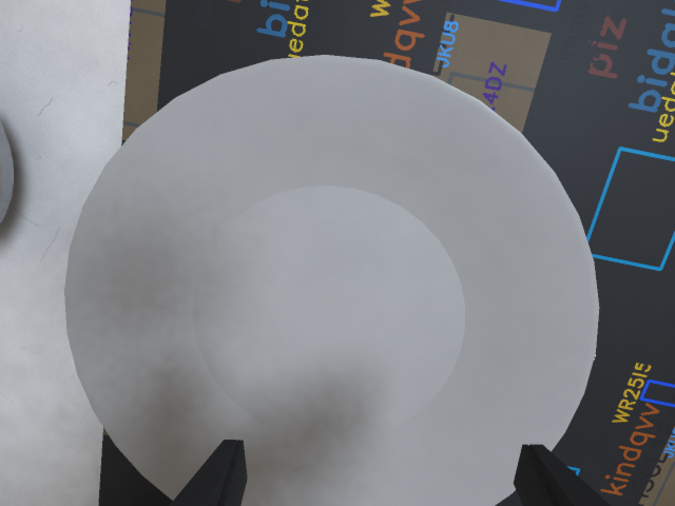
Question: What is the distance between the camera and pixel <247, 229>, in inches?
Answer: 7.2 inches.

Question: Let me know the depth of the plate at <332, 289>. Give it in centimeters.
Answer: 18.6 centimeters.

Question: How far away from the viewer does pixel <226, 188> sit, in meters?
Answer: 0.174 meters.

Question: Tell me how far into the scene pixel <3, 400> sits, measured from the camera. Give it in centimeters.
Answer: 21.7 centimeters.

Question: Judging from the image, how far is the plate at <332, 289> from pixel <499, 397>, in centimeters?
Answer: 9.1 centimeters.

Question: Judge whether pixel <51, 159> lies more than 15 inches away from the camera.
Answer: No.

